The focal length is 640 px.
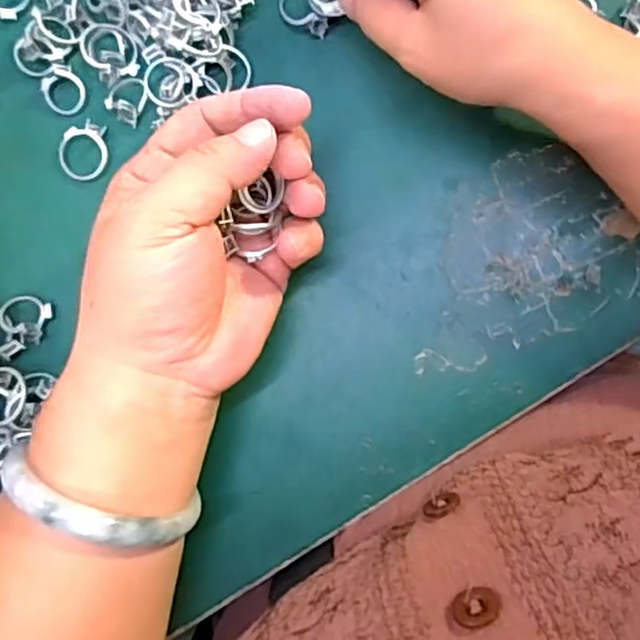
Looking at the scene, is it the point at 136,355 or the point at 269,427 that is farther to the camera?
the point at 269,427

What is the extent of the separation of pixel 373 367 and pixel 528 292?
0.255 ft

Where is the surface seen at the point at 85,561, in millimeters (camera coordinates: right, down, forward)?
(-74, 78, 234)

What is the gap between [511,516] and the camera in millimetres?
191

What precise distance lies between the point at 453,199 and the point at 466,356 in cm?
7.3

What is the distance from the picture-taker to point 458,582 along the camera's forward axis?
0.591ft

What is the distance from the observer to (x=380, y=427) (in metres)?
0.28

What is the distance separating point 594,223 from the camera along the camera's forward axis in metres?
0.28

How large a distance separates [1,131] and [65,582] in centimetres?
19.7

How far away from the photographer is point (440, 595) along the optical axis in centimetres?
17.9

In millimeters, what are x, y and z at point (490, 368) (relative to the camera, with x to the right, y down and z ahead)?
(78, 22, 281)

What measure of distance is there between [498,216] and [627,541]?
6.31 inches

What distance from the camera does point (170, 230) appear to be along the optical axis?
0.21 m

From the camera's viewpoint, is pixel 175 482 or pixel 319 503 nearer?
pixel 175 482

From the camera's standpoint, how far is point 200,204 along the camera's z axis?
0.22m

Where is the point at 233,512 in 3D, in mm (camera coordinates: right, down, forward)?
(-33, 81, 289)

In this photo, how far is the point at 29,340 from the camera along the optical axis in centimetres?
29.9

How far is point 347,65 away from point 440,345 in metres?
0.14

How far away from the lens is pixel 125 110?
0.30 metres

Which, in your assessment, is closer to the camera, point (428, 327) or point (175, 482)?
point (175, 482)

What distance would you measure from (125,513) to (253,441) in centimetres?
6.8
